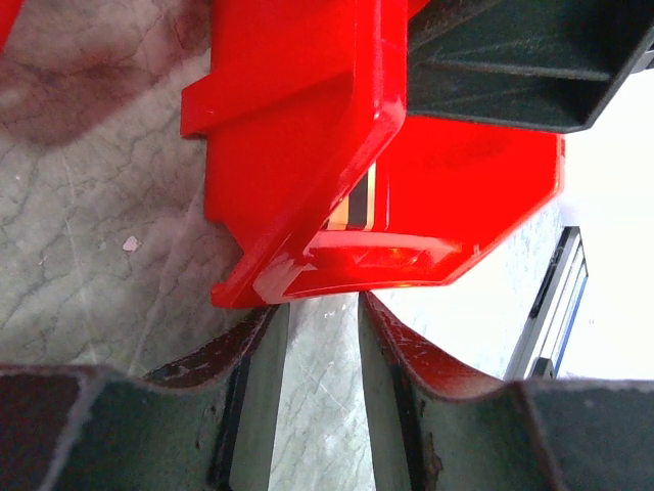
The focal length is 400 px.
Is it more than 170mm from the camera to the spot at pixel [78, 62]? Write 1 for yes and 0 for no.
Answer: 0
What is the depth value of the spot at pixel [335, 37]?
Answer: ~74mm.
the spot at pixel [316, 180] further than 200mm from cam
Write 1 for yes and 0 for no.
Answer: 0
